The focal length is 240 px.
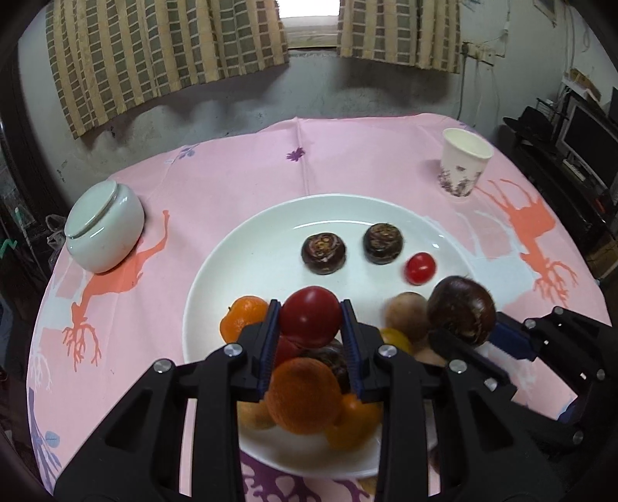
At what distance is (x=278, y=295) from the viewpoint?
21.1cm

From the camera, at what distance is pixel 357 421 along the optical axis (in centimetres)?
11.2

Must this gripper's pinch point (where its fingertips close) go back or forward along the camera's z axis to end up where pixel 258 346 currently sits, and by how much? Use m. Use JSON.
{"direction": "back", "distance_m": 0.048}

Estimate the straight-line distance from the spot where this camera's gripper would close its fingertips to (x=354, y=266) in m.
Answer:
0.105

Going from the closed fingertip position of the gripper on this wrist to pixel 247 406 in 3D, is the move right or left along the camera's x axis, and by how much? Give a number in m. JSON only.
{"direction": "left", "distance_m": 0.039}

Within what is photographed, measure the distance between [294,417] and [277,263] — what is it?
0.496 ft

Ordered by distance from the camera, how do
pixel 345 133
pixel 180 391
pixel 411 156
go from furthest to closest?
pixel 345 133, pixel 411 156, pixel 180 391

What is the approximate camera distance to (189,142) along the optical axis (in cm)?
79.4

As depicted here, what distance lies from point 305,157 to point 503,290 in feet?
1.029

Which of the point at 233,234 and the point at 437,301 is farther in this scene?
the point at 233,234

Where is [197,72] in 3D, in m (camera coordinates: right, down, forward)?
(-0.319, -0.494, 0.487)

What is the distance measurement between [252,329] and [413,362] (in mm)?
66

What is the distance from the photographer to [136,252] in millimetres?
256

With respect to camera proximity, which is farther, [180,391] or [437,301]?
[437,301]

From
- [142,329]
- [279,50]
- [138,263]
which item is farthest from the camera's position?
[279,50]

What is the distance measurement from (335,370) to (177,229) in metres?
0.246

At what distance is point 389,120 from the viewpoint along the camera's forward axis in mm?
420

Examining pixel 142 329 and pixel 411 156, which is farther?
pixel 411 156

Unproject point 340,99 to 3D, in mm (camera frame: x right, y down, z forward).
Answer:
(120, -549, 767)

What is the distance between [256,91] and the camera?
2.305 ft

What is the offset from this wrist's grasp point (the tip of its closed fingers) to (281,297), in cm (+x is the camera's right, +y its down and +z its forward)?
(-2.5, 1.3, 7.8)

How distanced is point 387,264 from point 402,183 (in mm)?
138

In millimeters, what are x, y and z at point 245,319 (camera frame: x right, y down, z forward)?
(-44, 51, 155)

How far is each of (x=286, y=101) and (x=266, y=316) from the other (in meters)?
0.858

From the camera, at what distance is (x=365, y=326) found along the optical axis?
9.7 centimetres

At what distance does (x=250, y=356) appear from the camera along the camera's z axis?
0.077 meters

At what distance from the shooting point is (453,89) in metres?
0.707
